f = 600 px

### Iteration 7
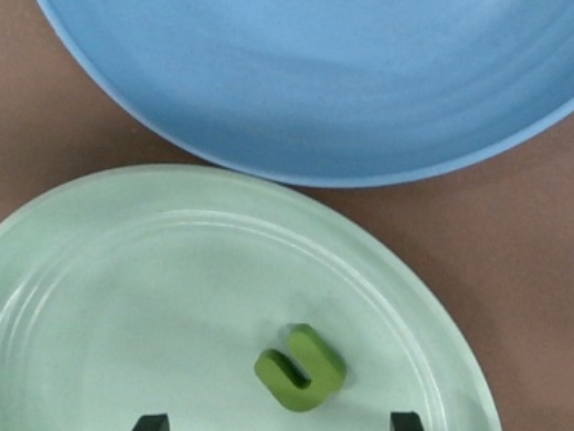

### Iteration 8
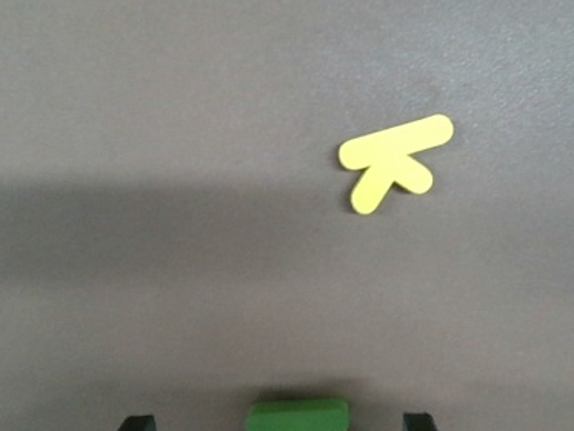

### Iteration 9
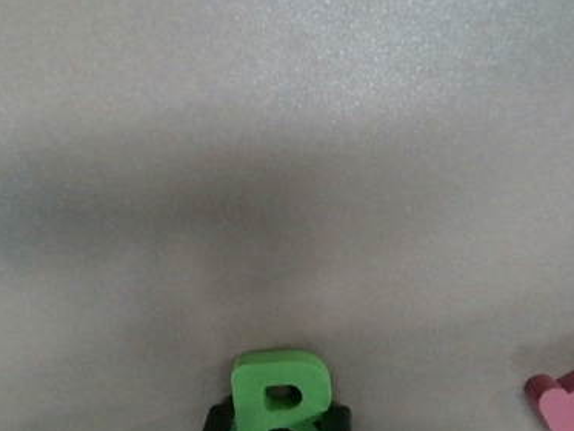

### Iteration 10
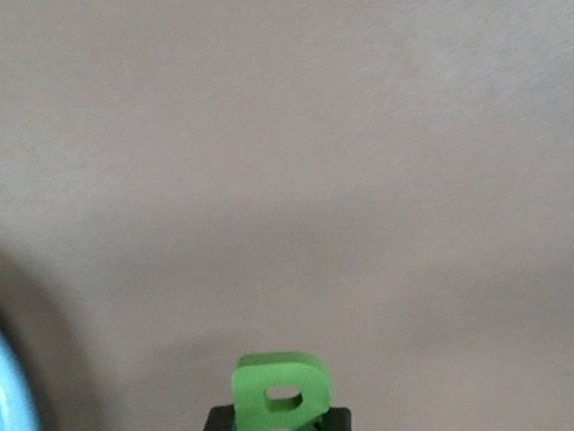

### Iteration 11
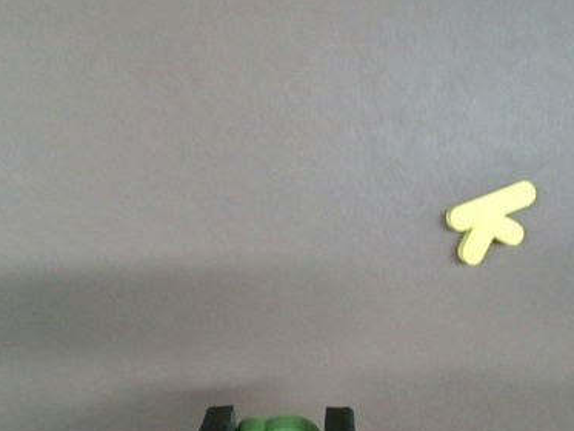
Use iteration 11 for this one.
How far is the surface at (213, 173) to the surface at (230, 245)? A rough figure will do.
Roughly 27 millimetres.

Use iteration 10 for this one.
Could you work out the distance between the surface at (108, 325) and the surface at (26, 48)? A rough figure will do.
Roughly 117 millimetres.

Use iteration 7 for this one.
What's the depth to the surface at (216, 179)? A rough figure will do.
Roughly 174 millimetres.

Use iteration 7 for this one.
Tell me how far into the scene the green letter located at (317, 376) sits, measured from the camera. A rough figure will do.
Roughly 195 millimetres.

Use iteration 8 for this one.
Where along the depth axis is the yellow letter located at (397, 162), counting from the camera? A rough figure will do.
Roughly 171 millimetres.

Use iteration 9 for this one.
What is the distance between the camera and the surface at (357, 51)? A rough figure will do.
Roughly 140 millimetres.

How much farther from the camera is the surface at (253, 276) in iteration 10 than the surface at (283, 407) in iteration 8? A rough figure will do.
63 millimetres.

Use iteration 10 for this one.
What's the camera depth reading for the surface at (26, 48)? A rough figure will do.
Roughly 243 millimetres.

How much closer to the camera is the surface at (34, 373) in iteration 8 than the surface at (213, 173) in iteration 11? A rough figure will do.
34 millimetres.

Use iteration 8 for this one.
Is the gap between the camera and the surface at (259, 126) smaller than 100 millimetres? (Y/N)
N.

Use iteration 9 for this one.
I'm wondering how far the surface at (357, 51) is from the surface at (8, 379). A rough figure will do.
Roughly 120 millimetres.

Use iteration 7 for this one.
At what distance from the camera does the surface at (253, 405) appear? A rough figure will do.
Roughly 212 millimetres.

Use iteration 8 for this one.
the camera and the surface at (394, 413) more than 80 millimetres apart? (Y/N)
Y.

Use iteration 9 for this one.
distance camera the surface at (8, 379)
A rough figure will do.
Roughly 155 millimetres.

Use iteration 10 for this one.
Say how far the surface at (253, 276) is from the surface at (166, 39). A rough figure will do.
Roughly 100 millimetres.

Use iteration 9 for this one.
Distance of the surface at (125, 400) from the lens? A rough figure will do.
Roughly 156 millimetres.

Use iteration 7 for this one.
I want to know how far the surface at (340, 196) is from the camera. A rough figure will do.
Roughly 195 millimetres.

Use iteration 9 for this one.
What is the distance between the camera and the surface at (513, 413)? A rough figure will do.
Roughly 157 millimetres.

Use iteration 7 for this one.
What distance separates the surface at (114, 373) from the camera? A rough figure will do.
Roughly 224 millimetres.

